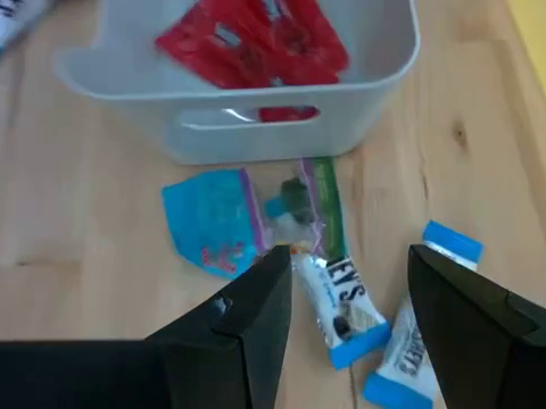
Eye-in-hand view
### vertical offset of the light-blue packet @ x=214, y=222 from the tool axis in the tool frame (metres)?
Down: 0.021 m

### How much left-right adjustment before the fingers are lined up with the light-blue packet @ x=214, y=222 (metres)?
Left: 0.067 m

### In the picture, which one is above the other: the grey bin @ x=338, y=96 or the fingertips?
The grey bin @ x=338, y=96

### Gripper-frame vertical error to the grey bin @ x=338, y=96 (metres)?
Up: 0.044 m

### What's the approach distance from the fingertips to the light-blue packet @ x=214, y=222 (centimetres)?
7.8 cm

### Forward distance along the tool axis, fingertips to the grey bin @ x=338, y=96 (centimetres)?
5.1 cm

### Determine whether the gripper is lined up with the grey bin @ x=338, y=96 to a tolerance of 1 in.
No

